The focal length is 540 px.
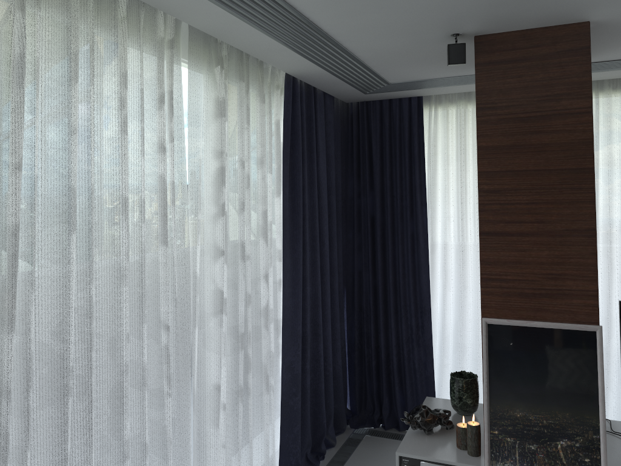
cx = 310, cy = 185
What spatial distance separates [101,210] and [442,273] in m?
2.83

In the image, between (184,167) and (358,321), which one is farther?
(358,321)

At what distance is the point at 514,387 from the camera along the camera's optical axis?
2.46 metres

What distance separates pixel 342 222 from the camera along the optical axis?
4294mm

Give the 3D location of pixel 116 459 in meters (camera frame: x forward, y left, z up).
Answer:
(1.94, 0.70, -1.00)

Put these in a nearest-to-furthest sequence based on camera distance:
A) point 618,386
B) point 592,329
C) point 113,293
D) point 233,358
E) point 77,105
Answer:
point 77,105 < point 113,293 < point 592,329 < point 233,358 < point 618,386

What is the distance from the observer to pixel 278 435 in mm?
3222

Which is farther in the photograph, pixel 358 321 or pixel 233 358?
pixel 358 321

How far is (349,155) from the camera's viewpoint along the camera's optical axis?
430 cm

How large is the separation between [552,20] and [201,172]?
1746 mm

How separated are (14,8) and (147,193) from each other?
0.85 metres

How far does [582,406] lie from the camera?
235cm

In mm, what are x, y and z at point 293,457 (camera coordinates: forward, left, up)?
(3308, 103, -1679)

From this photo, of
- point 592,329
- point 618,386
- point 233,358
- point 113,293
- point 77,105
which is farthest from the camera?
point 618,386

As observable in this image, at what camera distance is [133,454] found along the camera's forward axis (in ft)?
6.80

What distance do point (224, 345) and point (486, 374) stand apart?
1.26m

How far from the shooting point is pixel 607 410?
3.64 meters

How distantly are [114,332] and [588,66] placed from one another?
2.27 m

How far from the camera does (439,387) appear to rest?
407cm

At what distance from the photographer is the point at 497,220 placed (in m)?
2.52

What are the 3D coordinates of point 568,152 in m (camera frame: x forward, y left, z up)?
(2.41, -1.16, 0.15)

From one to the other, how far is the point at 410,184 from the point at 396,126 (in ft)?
1.50
